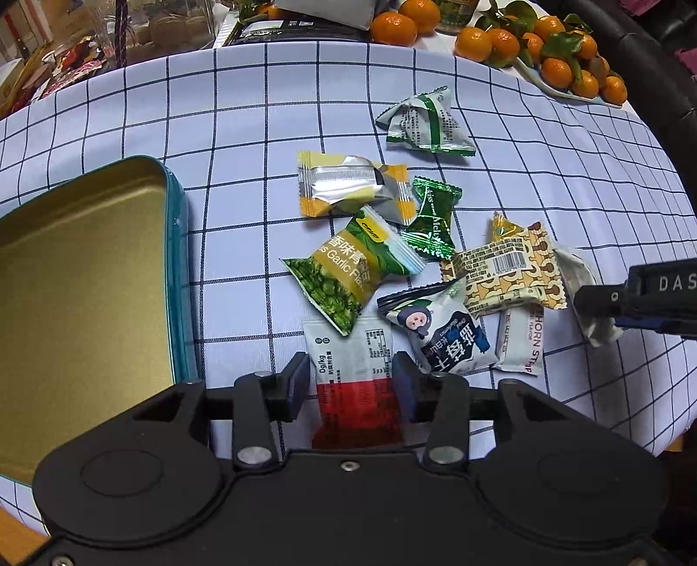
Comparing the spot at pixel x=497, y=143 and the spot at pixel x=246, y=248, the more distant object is the spot at pixel x=497, y=143.
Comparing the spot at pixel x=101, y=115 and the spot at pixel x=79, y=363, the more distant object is the spot at pixel x=101, y=115.
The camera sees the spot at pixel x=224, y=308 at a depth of 7.1 in.
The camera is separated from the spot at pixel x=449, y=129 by 8.1 in.
